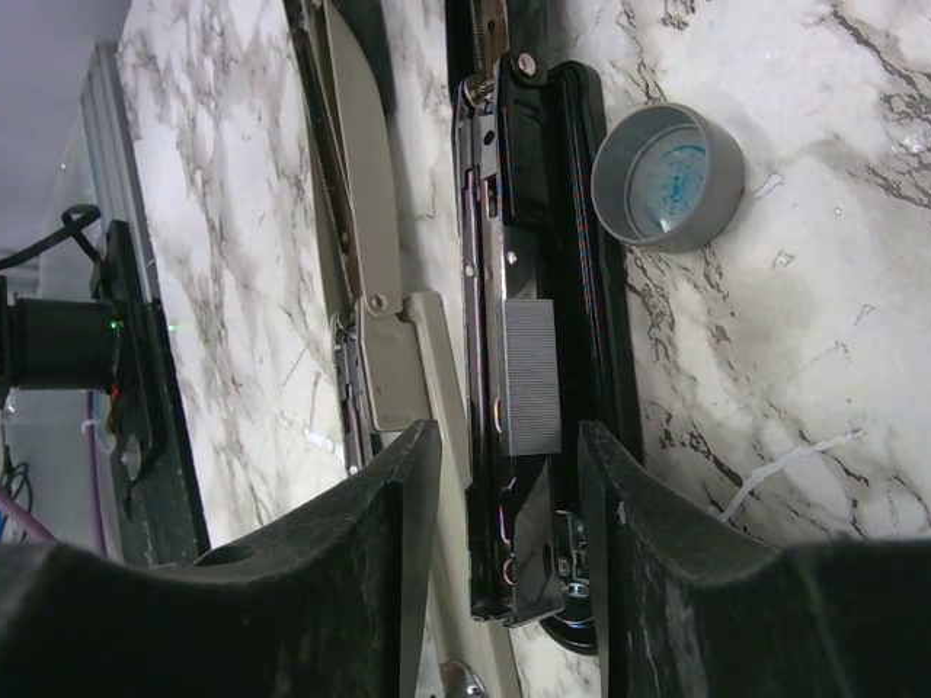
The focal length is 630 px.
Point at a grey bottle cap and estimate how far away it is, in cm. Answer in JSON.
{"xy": [669, 163], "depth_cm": 15.4}
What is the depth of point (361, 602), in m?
0.079
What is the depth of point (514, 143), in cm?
15.7
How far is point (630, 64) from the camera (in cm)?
16.6
